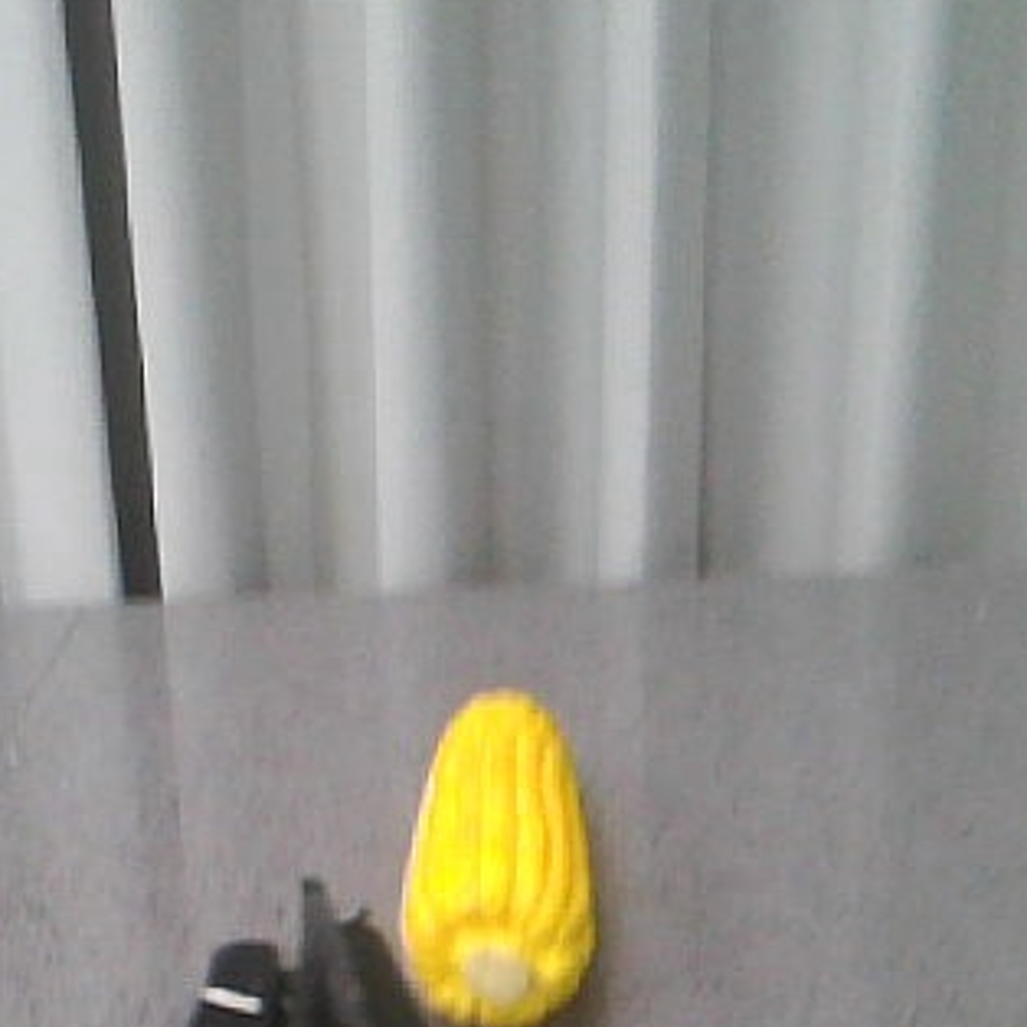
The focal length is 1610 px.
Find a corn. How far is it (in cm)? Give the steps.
Pixel: (495, 878)
Endpoints: (410, 861), (587, 861)
Span in the image = 587 - 410 = 177 px
Physical span ≈ 4.8 cm
Distance = focal length × physical span / span in the image = 1610 × 4.8 / 177 = 43.7 cm
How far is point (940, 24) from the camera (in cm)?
71.3
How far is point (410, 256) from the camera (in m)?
0.748
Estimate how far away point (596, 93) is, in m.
0.729
